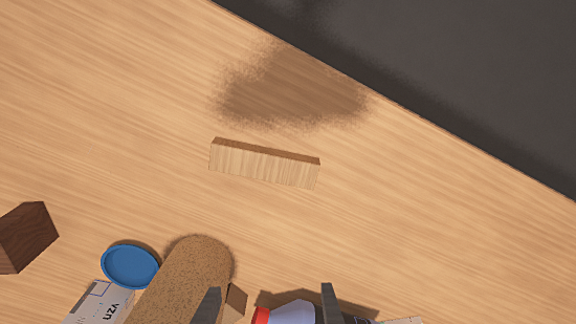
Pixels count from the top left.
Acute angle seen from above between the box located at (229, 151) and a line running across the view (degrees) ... 12
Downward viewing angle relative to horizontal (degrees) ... 67
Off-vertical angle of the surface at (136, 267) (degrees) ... 90
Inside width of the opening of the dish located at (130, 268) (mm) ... 56
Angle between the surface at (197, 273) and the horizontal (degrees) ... 86
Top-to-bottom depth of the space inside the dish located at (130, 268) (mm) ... 8
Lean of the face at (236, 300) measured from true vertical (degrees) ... 0
